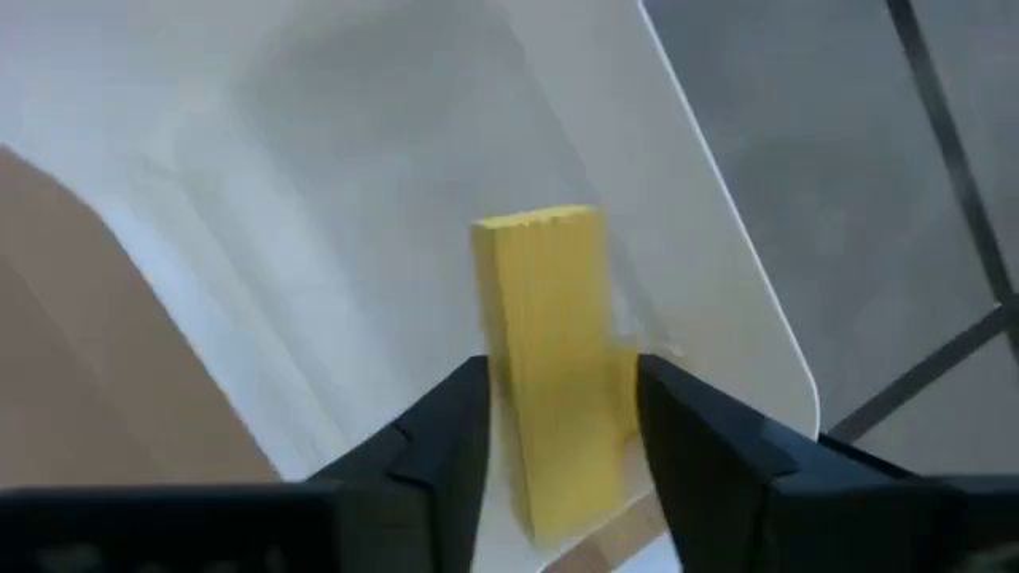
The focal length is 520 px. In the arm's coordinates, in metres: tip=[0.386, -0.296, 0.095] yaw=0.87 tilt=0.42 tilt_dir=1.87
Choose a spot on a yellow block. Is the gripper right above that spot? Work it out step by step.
Yellow block: at (548, 358)
Going straight down, the gripper lands at: (570, 375)
Gap right in the image ≈ -0.007 m
Gap up in the image ≈ 0.005 m
Image right, in the arm's axes = (cos(yaw), sin(yaw)) = (cos(0.87), sin(0.87)) = (0.645, 0.764)
Image up, in the arm's axes = (-sin(yaw), cos(yaw)) = (-0.764, 0.645)
Move = gap right · image right + gap up · image up = -0.007 · (0.645, 0.764) + 0.005 · (-0.764, 0.645) = (-0.008, -0.002) m
Goal = tip + move = (0.386, -0.296) + (-0.008, -0.002) = (0.378, -0.298) m
Length of the move = √((-0.008)² + (-0.002)²) = 0.008 m
Lined up (within 0.02 m)? 0.008 < 0.02, so yes
